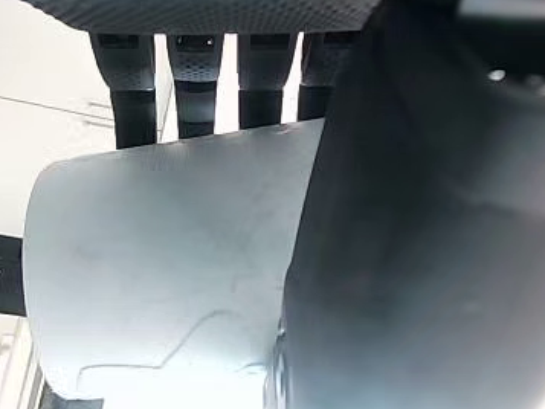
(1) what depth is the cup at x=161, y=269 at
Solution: 10 centimetres
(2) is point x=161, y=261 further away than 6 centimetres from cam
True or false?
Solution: true
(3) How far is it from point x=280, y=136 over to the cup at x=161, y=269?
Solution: 4 centimetres
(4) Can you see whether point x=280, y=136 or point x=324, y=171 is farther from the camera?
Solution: point x=280, y=136
